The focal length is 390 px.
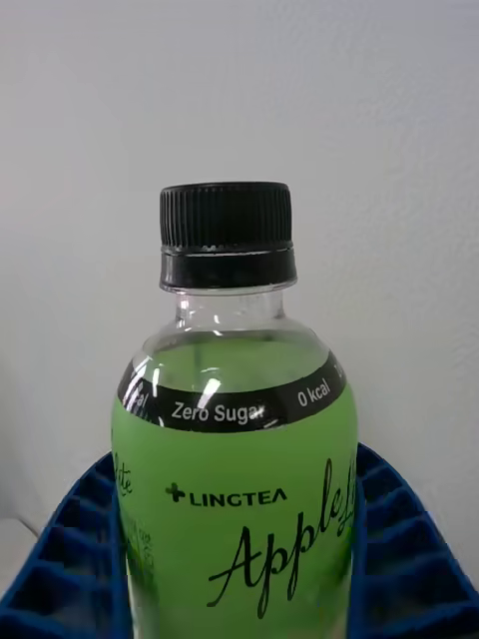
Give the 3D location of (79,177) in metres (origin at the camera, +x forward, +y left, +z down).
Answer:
(0.310, 0.127, -0.114)

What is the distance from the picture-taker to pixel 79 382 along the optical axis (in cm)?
39.6

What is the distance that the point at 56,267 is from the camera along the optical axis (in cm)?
35.7

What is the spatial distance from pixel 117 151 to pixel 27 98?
96mm

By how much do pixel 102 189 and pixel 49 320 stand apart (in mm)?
156

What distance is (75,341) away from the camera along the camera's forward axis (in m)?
0.378

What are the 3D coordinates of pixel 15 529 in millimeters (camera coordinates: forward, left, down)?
(632, 363, 341)

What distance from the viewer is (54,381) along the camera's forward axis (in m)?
0.416

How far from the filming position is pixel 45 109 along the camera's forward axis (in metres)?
0.303

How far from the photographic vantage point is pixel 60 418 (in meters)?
0.435

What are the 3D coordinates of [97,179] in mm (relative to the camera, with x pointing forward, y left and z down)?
(303, 110, -110)

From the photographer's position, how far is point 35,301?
0.388 meters

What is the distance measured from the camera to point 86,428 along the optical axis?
0.418 metres

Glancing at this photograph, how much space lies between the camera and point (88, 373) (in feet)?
1.266
